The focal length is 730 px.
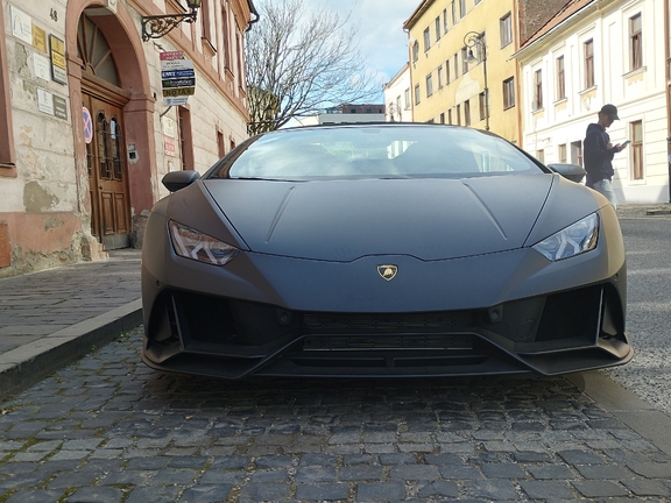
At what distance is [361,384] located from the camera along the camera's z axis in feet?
10.1

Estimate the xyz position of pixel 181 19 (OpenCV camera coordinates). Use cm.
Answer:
(-274, -412, 1303)

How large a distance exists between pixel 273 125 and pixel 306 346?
30879 millimetres

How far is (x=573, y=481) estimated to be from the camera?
2038mm

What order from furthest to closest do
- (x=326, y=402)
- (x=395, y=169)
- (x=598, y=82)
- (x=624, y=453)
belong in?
(x=598, y=82)
(x=395, y=169)
(x=326, y=402)
(x=624, y=453)

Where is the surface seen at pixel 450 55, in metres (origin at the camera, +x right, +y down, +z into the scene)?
(7.12, -12.18, 45.57)

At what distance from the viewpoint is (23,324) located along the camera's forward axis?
4.42 m

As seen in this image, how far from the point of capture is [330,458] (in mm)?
2270

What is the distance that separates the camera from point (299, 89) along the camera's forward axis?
1249 inches

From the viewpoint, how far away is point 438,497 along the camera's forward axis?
1.95 meters

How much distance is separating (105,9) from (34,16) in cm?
251

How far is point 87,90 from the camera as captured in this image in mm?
10260

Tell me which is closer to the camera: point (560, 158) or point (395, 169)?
point (395, 169)

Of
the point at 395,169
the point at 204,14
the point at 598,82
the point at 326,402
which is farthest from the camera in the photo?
the point at 598,82

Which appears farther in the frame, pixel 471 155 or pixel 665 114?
pixel 665 114

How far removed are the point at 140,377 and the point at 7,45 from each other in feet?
17.3

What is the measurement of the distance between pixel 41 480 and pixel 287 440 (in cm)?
76

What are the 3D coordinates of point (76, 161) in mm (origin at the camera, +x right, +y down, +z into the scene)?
(-3185, -1109, 9018)

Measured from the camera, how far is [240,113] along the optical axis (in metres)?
25.1

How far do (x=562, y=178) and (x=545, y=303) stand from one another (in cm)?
98

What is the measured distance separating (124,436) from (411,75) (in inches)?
2232

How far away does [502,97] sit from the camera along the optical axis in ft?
122

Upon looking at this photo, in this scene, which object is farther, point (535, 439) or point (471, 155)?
point (471, 155)
